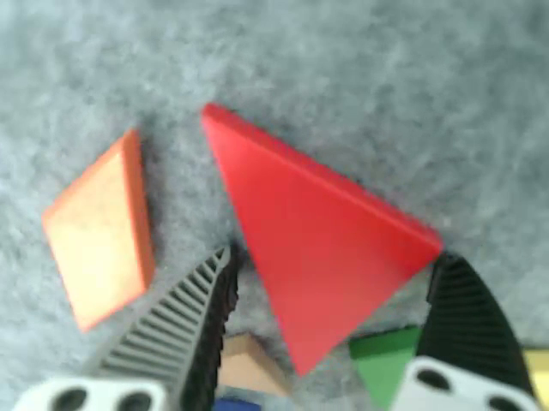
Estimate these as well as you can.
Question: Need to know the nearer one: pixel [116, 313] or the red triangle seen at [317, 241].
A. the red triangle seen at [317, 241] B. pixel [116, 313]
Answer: A.

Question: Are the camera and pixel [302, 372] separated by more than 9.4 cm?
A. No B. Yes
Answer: B.

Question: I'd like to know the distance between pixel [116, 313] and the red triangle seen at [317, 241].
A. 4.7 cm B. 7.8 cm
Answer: B.

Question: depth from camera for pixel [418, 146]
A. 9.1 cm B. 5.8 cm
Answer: A.

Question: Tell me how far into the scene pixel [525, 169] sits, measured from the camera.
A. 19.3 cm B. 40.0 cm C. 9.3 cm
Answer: C.

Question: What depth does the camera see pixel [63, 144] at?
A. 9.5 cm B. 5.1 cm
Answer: A.

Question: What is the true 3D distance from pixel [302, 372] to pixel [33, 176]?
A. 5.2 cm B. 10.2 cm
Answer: B.

